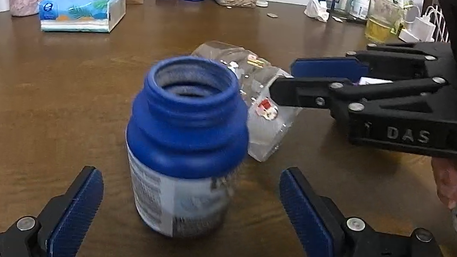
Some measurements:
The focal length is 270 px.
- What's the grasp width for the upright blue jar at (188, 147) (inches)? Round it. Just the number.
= 2
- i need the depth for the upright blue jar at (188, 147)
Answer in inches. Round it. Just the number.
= 4
